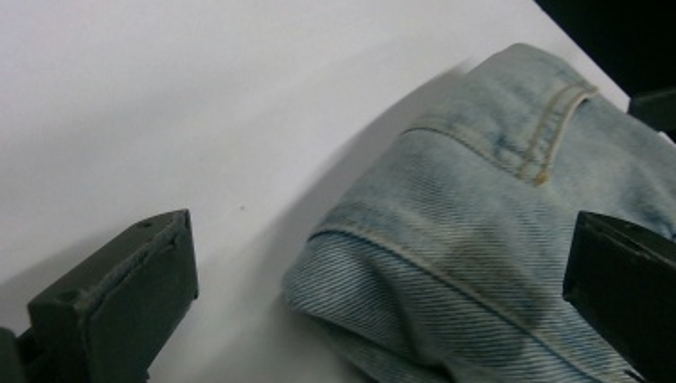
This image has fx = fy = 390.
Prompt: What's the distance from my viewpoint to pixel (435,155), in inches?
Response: 4.8 inches.

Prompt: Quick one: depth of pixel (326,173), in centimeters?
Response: 15.5 centimeters.

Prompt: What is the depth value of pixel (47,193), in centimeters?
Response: 10.6 centimeters.

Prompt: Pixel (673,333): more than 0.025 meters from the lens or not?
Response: Yes.

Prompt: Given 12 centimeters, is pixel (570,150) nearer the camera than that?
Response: No.

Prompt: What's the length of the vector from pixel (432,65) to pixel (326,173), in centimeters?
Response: 12.0 centimeters.

